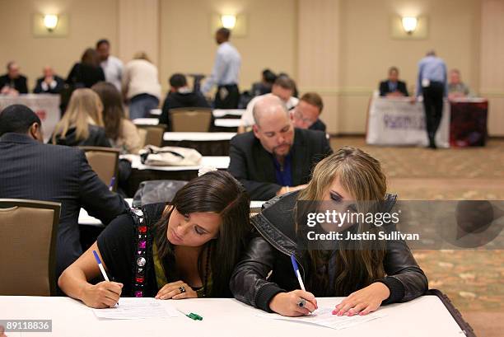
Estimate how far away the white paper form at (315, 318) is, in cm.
263.5
